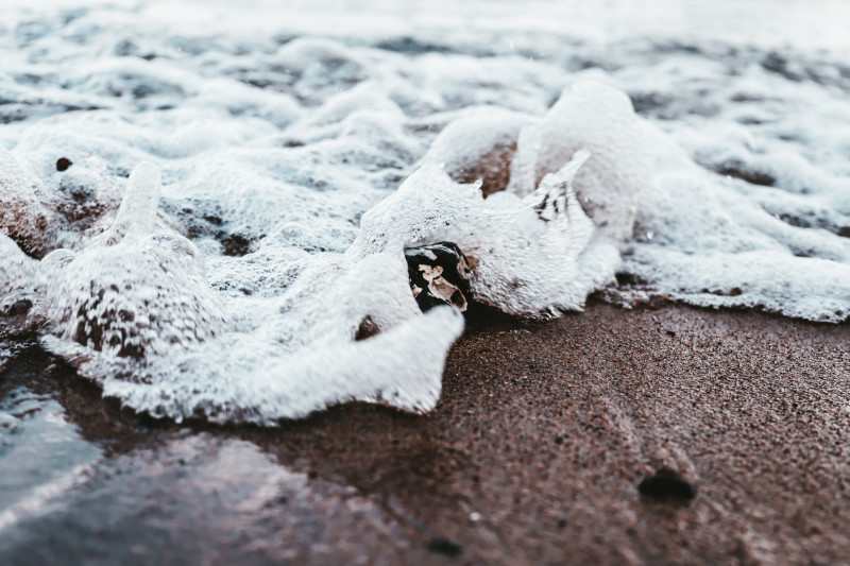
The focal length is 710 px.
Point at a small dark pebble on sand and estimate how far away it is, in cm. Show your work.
Position in the image: (666, 486)
Edge pixels: (640, 483), (696, 490)
Size in pixels = sqrt((696 - 640)^2 + (490 - 483)^2) = 56 px
Real size: about 2.3 cm
Depth = focal length * real size / size in pixels = 710 * 2.3 / 56 = 29.2 cm
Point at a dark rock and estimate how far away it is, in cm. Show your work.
Position in the image: (438, 275)
Edge pixels: (419, 246), (463, 310)
Size in pixels = sqrt((463 - 419)^2 + (310 - 246)^2) = 78 px
Real size: about 4.5 cm
Depth = focal length * real size / size in pixels = 710 * 4.5 / 78 = 41.0 cm
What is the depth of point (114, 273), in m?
0.361
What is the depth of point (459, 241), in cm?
43.3
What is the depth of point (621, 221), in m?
0.547
